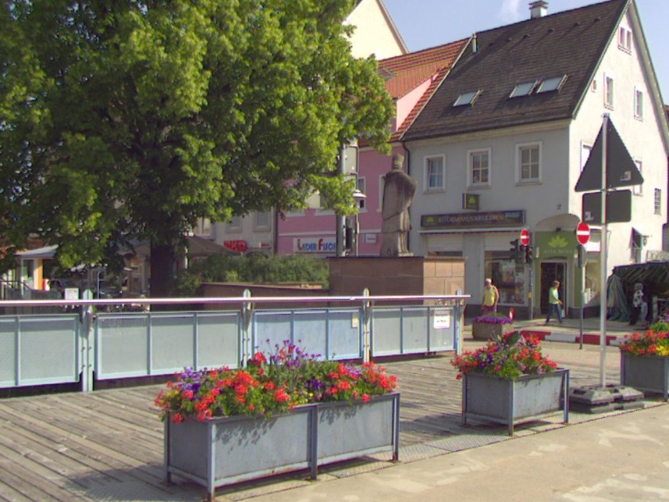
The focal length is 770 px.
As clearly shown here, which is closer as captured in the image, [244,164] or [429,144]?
[244,164]

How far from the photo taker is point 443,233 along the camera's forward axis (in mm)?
34626

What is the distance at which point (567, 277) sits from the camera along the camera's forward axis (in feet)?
118

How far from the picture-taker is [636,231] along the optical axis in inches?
1416

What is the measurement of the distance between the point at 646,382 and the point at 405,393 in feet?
9.17

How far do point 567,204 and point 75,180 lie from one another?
66.8ft

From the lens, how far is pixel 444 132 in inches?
1333

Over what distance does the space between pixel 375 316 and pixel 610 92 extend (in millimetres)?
25712

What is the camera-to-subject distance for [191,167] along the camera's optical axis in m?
18.0

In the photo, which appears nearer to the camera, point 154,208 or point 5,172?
point 154,208

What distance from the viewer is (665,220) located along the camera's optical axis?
128 feet

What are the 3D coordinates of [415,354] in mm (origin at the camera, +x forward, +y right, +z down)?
(13322, 1352, 1691)

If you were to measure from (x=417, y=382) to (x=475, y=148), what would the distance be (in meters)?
24.8

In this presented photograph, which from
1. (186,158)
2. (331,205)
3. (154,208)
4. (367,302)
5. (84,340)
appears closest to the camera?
(84,340)

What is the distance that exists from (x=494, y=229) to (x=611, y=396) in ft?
81.1

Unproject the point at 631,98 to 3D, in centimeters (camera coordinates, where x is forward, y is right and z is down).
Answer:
(3539, 1285, -636)

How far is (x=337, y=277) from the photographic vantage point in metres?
14.9

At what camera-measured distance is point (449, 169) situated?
34.3m

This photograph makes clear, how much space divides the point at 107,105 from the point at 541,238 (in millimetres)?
17729

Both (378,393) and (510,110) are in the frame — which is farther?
(510,110)

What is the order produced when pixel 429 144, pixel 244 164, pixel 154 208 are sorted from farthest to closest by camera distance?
pixel 429 144 > pixel 244 164 > pixel 154 208

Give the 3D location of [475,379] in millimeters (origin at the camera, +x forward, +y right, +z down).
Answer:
(7167, 1266, 1128)

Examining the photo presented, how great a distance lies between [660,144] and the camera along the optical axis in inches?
1516
